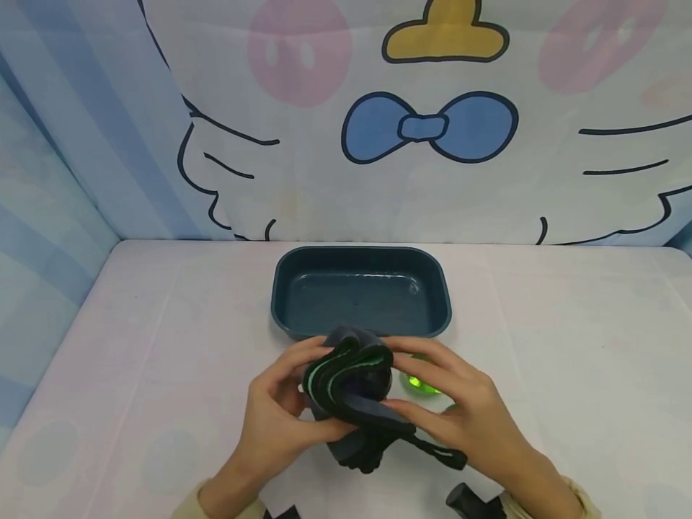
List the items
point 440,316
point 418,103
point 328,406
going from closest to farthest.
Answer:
point 328,406
point 418,103
point 440,316

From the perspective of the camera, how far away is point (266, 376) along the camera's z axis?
305 mm

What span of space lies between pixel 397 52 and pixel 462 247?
36.9 centimetres

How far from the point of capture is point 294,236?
2.060 feet

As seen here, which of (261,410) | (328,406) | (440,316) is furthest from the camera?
(440,316)

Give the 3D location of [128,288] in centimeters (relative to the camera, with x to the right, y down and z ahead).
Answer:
(-36.8, 5.4, 55.8)

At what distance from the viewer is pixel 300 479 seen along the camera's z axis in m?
0.408

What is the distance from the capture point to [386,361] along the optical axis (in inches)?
10.90

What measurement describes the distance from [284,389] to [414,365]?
129 mm

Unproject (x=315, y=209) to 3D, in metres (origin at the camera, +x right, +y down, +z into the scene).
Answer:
(-0.050, -0.091, 0.578)

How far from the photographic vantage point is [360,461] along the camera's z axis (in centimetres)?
31.2

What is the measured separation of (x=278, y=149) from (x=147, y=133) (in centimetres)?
16.7

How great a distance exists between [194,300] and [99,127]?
11.83 inches

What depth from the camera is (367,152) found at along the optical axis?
1.609 ft

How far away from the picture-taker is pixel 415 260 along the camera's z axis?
547 millimetres

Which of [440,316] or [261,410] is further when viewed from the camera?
[440,316]

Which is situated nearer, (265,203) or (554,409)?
(554,409)

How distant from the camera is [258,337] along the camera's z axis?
514 millimetres

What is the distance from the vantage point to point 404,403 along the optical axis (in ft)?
0.997

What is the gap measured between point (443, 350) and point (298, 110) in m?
0.339

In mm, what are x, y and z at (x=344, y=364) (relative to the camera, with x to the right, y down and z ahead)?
(-1, 90, 271)

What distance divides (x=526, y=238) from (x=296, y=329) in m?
0.429

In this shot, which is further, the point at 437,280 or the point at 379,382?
the point at 437,280
